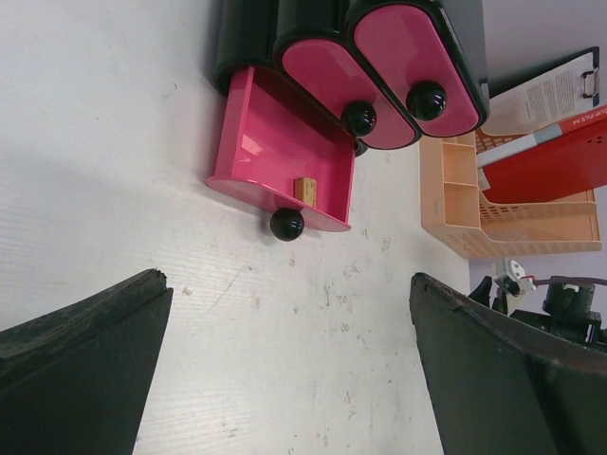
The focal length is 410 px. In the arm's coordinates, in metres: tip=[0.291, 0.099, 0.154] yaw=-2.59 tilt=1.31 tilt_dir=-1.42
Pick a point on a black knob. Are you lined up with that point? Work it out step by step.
Black knob: pixel (428, 99)
Going straight down, the gripper lands at: (76, 291)
Error right in the picture ≈ 0.162 m
Error up in the picture ≈ 0.147 m
Picture right, in the arm's axes = (cos(yaw), sin(yaw)) = (cos(-2.59), sin(-2.59)) = (-0.852, -0.524)
Picture up, in the arm's axes = (-sin(yaw), cos(yaw)) = (0.524, -0.852)
Move = error right × picture right + error up × picture up = 0.162 × (-0.852, -0.524) + 0.147 × (0.524, -0.852) = (-0.061, -0.210) m
Goal = tip + move = (0.291, 0.099) + (-0.061, -0.210) = (0.230, -0.111) m
Length of the move = √((-0.061)² + (-0.210)²) = 0.219 m
Lined up (within 0.02 m)? 0.219 ≥ 0.02, so no
